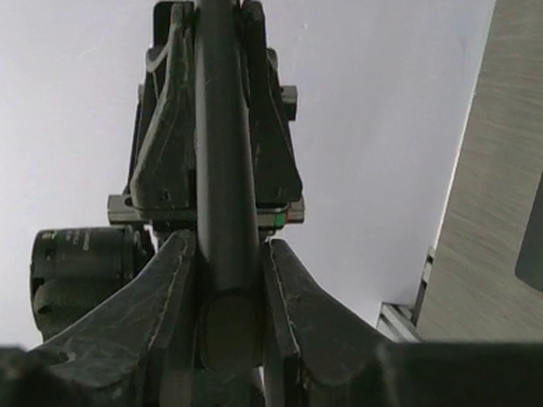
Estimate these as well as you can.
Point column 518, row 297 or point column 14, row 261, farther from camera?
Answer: point column 14, row 261
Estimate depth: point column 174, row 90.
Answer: 19.3 centimeters
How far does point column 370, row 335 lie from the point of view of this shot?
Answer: 8.6 centimeters
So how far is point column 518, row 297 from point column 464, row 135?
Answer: 18.7 centimeters
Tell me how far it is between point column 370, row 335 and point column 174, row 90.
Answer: 12.9 centimeters
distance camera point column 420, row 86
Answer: 67.0 centimeters
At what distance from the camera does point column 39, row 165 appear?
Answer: 63.6 centimeters
